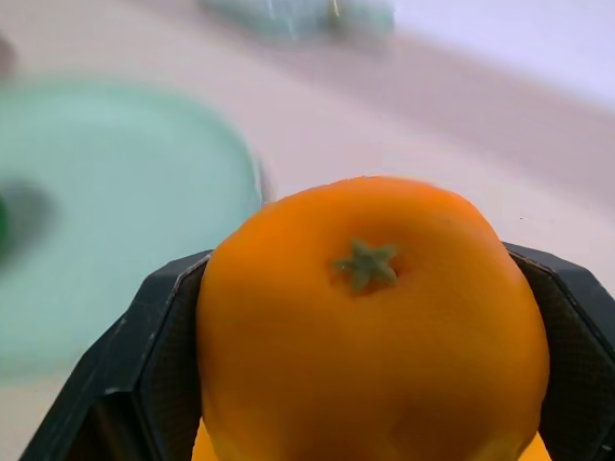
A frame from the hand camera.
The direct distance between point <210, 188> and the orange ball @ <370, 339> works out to 0.175 metres.
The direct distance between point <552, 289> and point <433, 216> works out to 0.024 metres.
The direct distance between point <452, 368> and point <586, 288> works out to 0.028 metres.
